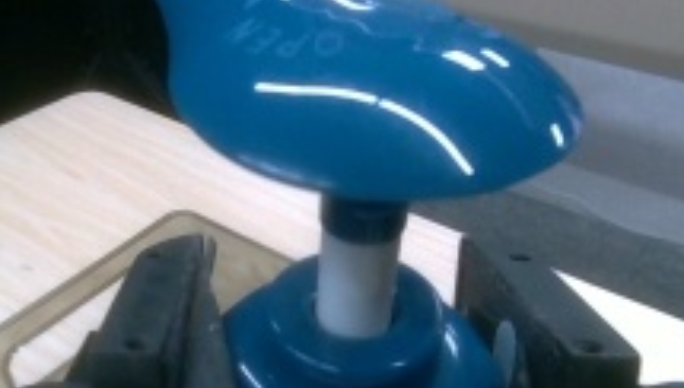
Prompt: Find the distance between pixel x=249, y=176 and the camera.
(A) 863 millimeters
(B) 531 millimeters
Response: (B) 531 millimeters

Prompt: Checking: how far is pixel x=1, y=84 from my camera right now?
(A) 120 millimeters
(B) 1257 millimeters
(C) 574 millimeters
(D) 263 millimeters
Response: (B) 1257 millimeters

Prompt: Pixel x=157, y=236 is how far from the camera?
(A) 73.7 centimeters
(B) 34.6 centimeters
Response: (B) 34.6 centimeters

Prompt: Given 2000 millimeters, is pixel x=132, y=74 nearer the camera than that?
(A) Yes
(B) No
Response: (A) Yes

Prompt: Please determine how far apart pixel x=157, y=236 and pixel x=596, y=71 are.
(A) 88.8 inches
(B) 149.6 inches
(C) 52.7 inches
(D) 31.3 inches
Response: (A) 88.8 inches

